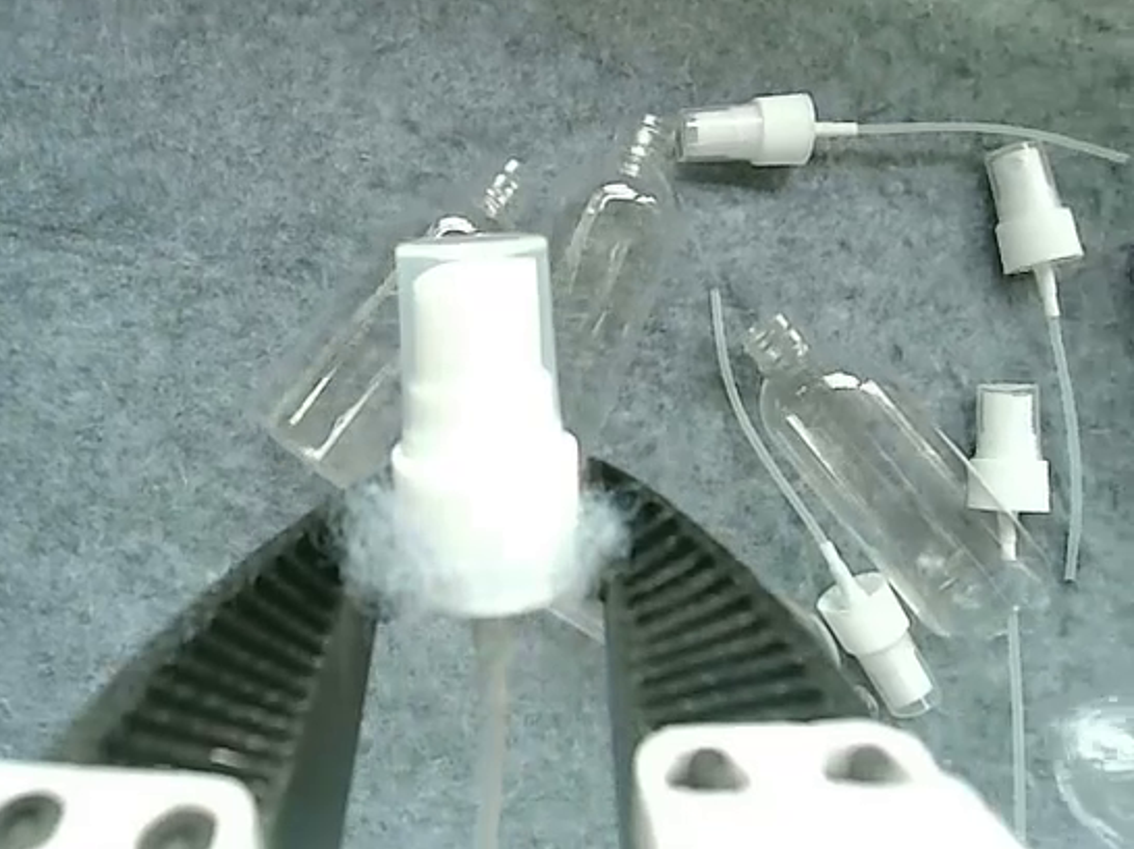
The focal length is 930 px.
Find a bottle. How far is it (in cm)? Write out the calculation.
Position in the image: (877, 463)
Edges: (763, 325), (1007, 616)
Span in the image = √((1007 − 763)² + (616 − 325)²) = 380 px
True span ≈ 12.4 cm
Depth = focal length × true span / span in the image = 930 × 12.4 / 380 = 30.3 cm
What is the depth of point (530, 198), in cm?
31.7
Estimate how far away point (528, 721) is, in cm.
30.0
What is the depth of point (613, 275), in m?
0.316
